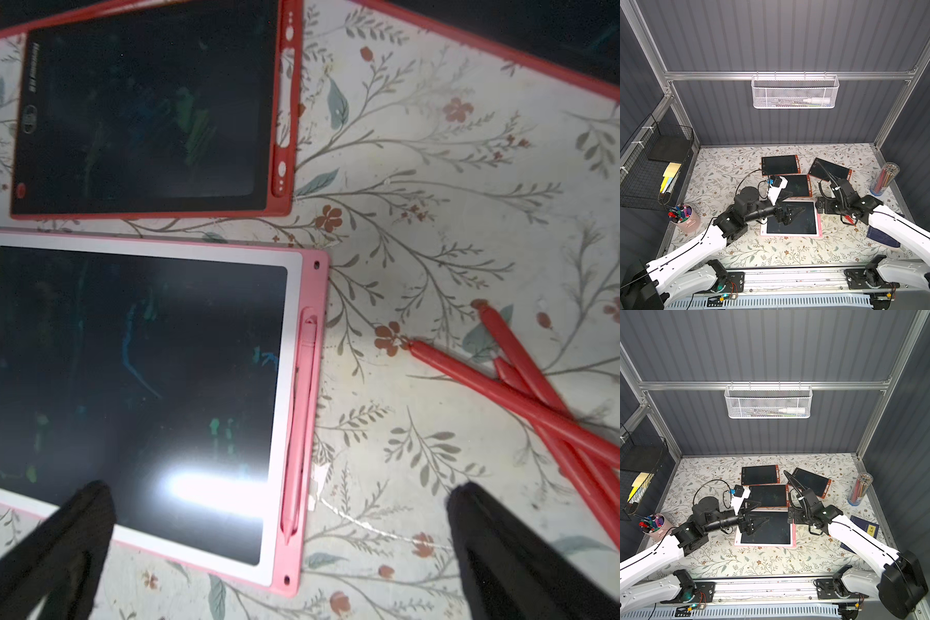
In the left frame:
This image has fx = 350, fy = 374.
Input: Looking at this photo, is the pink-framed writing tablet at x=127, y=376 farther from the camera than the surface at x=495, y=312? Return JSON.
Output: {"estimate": true}
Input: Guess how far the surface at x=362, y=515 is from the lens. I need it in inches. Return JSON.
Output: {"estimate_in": 7.8}
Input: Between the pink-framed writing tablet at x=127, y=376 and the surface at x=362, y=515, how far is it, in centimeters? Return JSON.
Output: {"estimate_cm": 16.6}
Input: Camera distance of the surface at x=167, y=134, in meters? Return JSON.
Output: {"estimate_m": 0.229}
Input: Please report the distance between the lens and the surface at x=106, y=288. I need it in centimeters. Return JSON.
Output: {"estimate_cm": 23.1}
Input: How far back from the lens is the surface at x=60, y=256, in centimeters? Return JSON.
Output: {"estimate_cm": 23.8}
